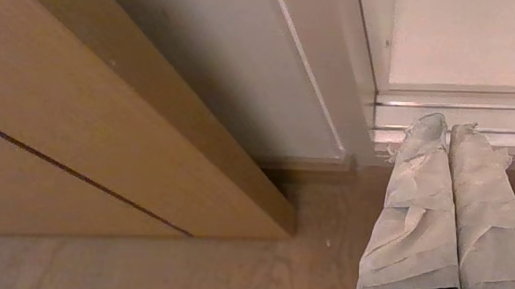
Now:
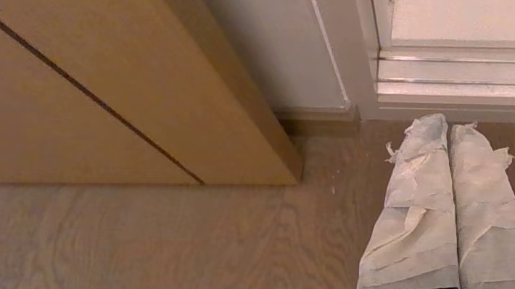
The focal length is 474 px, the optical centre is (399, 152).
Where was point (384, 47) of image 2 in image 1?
[381, 91]
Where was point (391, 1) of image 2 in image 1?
[388, 44]
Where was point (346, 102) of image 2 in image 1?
[341, 152]
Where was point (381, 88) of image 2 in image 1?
[377, 135]
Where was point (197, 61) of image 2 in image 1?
[178, 144]
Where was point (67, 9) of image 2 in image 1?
[31, 100]
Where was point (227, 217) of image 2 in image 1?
[216, 272]
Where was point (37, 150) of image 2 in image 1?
[12, 210]
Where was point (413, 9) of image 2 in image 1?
[411, 50]
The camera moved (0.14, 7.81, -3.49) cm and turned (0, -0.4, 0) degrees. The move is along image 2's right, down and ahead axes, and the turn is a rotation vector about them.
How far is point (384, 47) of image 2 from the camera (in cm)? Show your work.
In image 1: (381, 91)
Lens distortion: small
With the camera's turn undone = (381, 91) rotated by (0, 0.4, 0) degrees = (384, 91)
Shift in y = 91 - 47 = 44 px
Pixels from centre = 91 - 152 = -61 px
Depth = (focal length * move down - pixels from centre * move ahead) / shift = (474 * 7.81 - (-61) * (-3.49)) / 44 = (3701.94 - 212.89) / 44 = 3489.05 / 44 = 79.3 cm
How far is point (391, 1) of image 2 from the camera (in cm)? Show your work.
In image 1: (388, 44)
Lens distortion: small
With the camera's turn undone = (388, 44) rotated by (0, 0.4, 0) degrees = (391, 44)
Shift in y = 44 - 1 = 43 px
Pixels from centre = 44 - 152 = -108 px
Depth = (focal length * move down - pixels from centre * move ahead) / shift = (474 * 7.81 - (-108) * (-3.49)) / 43 = (3701.94 - 376.92) / 43 = 3325.02 / 43 = 77.3 cm
